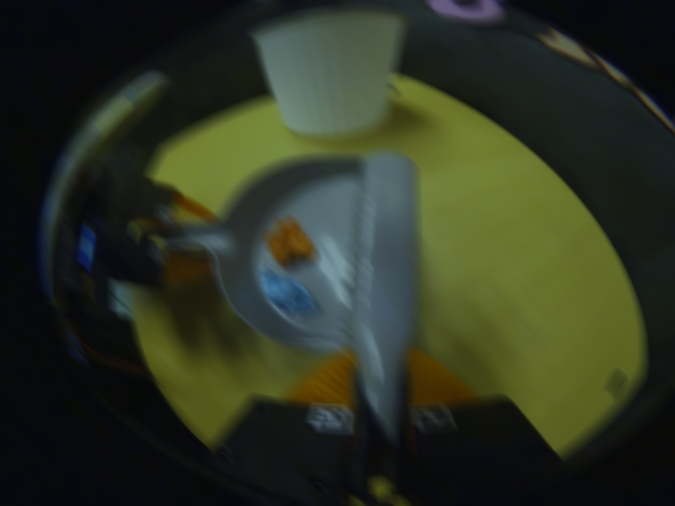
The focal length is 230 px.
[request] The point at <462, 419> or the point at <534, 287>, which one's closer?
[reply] point at <462, 419>
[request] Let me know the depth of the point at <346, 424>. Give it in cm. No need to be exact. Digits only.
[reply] 6
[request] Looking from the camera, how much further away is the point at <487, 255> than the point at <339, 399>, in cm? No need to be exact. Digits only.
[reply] 12
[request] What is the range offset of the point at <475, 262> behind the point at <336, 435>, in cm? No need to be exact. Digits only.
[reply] 15
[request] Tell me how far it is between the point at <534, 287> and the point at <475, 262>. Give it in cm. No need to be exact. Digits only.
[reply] 8
